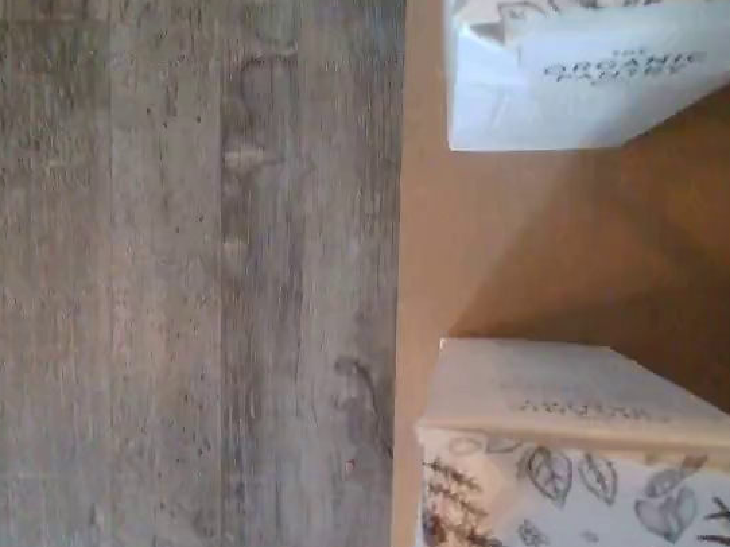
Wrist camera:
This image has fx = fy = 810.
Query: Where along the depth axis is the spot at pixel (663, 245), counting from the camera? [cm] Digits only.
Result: 31.5
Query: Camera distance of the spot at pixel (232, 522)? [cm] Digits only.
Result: 40.8
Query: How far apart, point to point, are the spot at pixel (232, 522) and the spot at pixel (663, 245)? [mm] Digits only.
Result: 245
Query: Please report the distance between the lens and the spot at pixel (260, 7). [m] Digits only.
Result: 0.398
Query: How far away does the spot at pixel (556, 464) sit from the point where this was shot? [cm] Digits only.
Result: 13.5
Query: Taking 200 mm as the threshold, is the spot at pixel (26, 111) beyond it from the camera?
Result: Yes.
